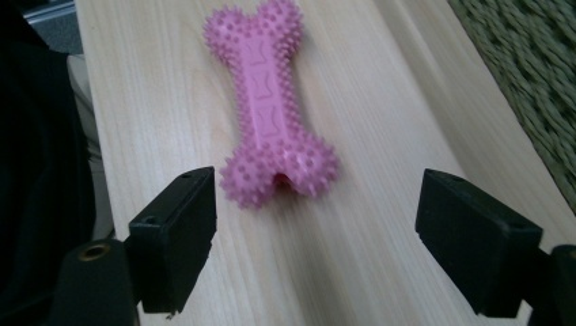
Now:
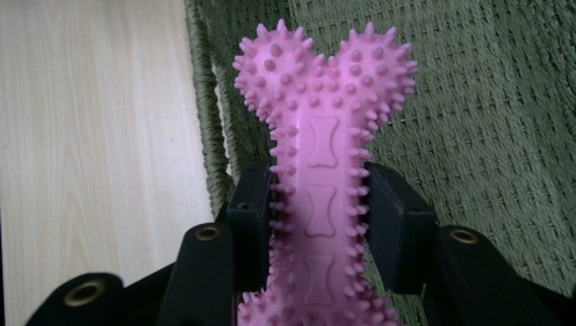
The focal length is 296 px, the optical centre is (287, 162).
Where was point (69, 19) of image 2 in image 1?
out of view
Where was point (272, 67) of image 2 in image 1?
moved
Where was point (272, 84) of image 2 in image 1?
moved
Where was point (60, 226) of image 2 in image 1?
[187, 111]
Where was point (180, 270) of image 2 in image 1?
on the gripper
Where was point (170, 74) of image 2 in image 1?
out of view
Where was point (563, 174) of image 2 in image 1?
out of view
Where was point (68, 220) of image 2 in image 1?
[198, 103]
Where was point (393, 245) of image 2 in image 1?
on the gripper
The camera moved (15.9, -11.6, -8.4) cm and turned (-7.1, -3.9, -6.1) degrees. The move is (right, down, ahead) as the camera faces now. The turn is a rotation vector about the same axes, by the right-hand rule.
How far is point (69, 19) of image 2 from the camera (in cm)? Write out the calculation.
In image 1: out of view, so can't triangulate
Depth by eye ~ 29.9 cm
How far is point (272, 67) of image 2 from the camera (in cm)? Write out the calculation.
In image 1: it moved, so can't triangulate
Depth by eye ~ 8.2 cm
